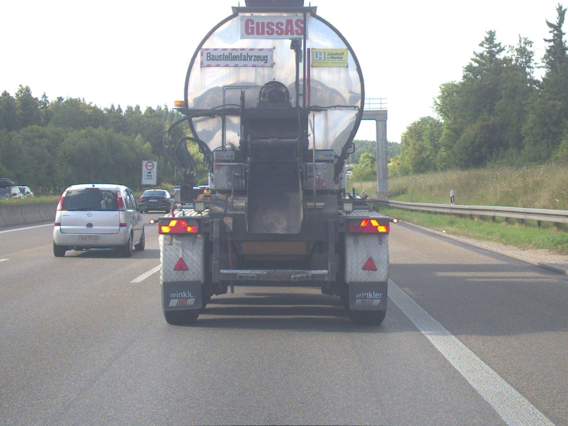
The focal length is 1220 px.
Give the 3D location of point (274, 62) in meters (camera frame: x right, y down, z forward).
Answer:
(-0.10, -1.63, 13.27)

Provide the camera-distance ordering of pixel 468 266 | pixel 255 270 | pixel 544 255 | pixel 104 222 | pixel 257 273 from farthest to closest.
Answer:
pixel 544 255, pixel 104 222, pixel 468 266, pixel 255 270, pixel 257 273

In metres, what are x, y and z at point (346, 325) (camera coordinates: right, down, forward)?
(0.68, 1.22, 13.27)

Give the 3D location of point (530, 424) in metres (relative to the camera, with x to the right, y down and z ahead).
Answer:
(1.60, 1.36, 7.89)

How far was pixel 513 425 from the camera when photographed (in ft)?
25.8

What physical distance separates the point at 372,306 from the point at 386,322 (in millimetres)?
398

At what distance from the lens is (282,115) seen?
42.9ft

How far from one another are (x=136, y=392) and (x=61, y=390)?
549 mm

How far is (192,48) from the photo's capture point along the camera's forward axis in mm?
12983

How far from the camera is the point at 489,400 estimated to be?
28.5 feet

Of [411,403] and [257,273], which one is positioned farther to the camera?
[257,273]

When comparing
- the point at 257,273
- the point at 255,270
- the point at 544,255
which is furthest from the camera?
the point at 544,255

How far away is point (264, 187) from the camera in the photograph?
42.7ft

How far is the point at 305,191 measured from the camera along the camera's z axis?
12915 millimetres

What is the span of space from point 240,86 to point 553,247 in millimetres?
16944

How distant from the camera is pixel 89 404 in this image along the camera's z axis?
843 centimetres

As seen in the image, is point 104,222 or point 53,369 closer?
point 53,369

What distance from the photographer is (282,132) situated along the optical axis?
13.2 m

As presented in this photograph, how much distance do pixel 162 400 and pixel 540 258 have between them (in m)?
18.0

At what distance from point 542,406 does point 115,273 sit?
13.6 m

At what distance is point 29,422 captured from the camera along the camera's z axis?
777 centimetres

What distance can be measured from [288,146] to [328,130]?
0.56 meters

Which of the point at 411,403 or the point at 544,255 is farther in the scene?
the point at 544,255
